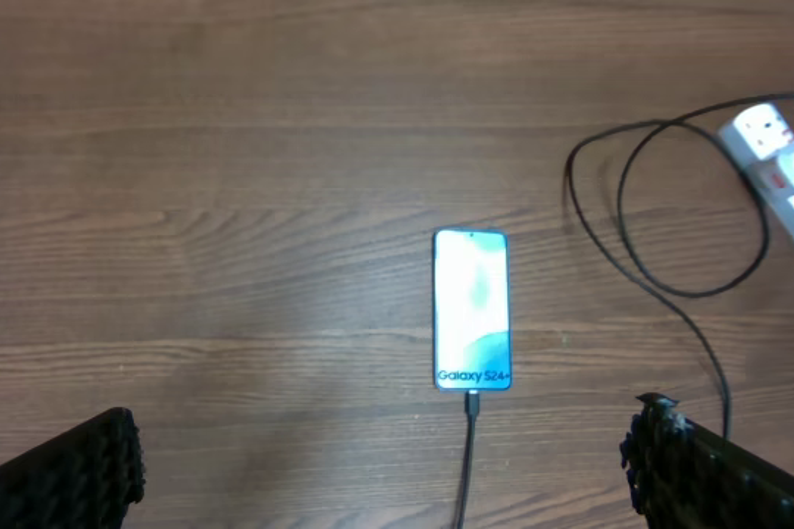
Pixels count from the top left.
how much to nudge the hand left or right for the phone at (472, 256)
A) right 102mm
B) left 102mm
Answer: A) right 102mm
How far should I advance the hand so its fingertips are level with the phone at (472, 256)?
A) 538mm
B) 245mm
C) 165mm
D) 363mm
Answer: D) 363mm
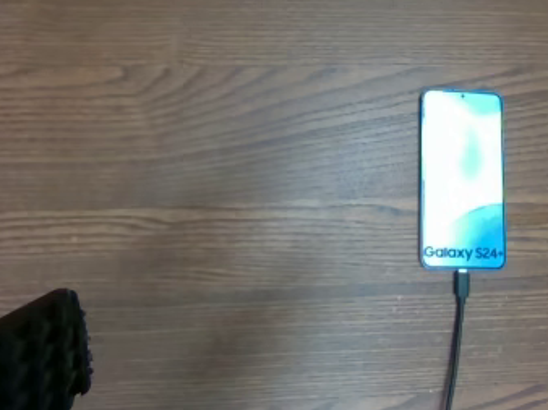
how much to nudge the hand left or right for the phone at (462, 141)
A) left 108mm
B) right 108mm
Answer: B) right 108mm
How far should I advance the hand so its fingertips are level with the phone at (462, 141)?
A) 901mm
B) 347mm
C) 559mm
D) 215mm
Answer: B) 347mm
